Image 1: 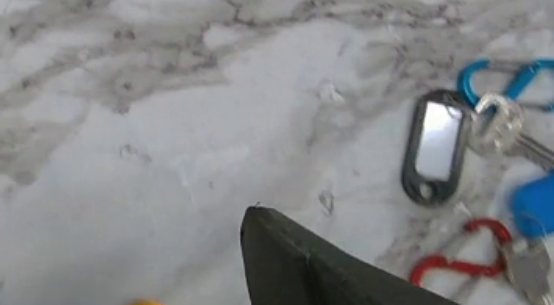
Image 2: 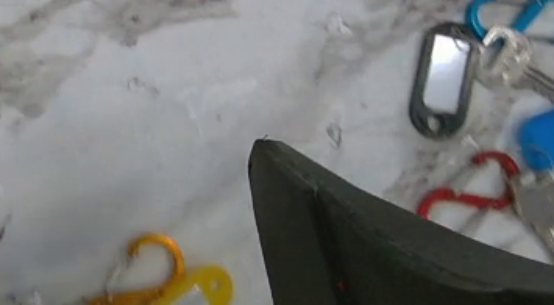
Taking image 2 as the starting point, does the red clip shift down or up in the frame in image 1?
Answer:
Down
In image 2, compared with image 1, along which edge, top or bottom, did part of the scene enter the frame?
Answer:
Bottom
